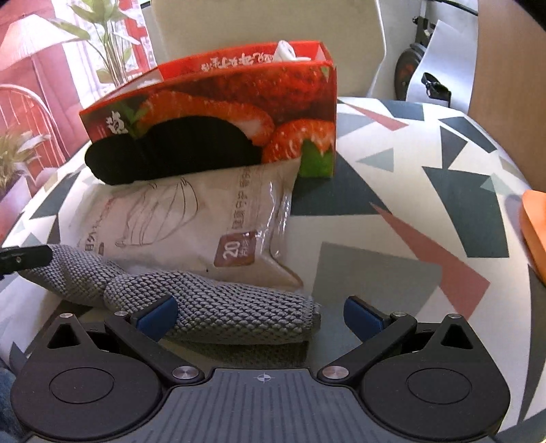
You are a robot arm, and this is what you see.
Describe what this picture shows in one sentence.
A black gripper reaches over a table with a geometric pattern, on which a grey knitted fabric item, a clear plastic bag and a red box with strawberry pictures are lying.
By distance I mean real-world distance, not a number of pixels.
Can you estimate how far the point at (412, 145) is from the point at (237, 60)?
31.3 cm
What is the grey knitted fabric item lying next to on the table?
It is lying next to a clear plastic bag.
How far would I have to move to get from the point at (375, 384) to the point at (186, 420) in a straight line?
4.3 cm
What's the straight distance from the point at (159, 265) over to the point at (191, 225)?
4.2 cm
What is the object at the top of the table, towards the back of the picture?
A red box with strawberry pictures
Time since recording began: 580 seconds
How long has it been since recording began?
It has been 580 seconds since recording began.
